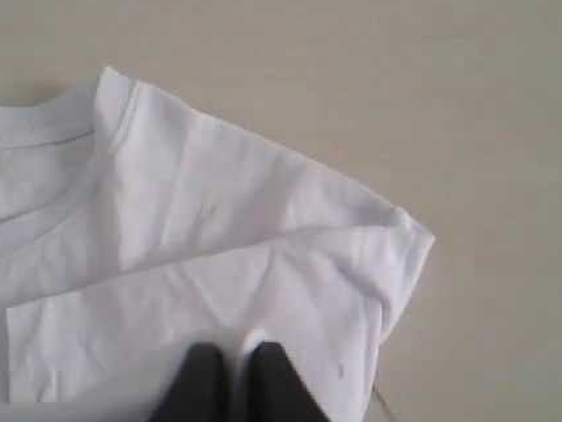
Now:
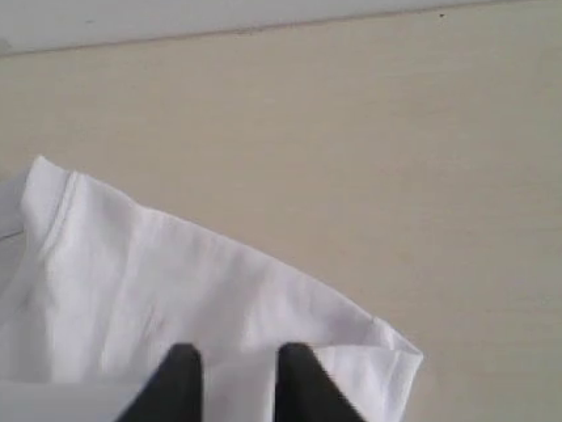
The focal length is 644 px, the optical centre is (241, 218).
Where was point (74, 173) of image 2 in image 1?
[137, 82]
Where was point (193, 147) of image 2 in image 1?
[241, 64]
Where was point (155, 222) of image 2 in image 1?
[208, 126]
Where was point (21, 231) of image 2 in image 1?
[90, 131]
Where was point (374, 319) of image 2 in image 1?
[394, 207]
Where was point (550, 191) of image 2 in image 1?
[551, 107]
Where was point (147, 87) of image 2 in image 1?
[200, 11]
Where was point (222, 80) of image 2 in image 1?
[267, 6]
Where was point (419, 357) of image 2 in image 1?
[432, 239]
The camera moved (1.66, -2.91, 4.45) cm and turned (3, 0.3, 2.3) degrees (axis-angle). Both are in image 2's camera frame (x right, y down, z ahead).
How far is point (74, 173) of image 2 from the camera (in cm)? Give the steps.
In image 1: (137, 82)
Lens distortion: small
Corrected for the turn = (137, 82) rotated by (-3, -0.3, -2.3) degrees = (130, 121)
Parallax in x = 130 - 74 = 56 px
Pixels from centre = 130 - 241 = -111 px
Depth = (focal length · move right - pixels from centre · move ahead) / parallax = (644 · 1.66 - (-111) · 4.45) / 56 = (1069.04 - (-493.95)) / 56 = 1562.99 / 56 = 27.9 cm
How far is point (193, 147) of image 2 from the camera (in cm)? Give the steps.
In image 1: (241, 64)
Lens distortion: small
Corrected for the turn = (241, 64) rotated by (-3, -0.3, -2.3) degrees = (232, 99)
Parallax in y = 99 - 147 = -48 px
Pixels from centre = 99 - 218 = -119 px
Depth = (focal length · move down - pixels from centre · move ahead) / parallax = (644 · (-2.91) - (-119) · 4.45) / (-48) = (-1874.04 - (-529.55)) / (-48) = -1344.49 / (-48) = 28.0 cm
